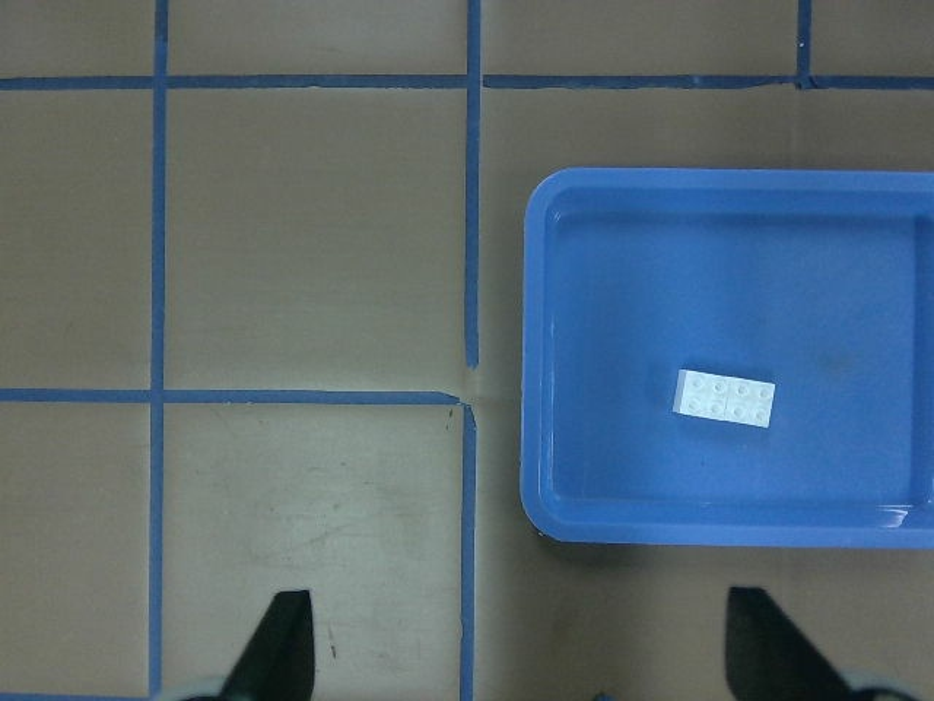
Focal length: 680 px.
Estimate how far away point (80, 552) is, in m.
0.52
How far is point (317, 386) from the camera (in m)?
0.52
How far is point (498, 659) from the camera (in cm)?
51.3
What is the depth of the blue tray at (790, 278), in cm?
47.7
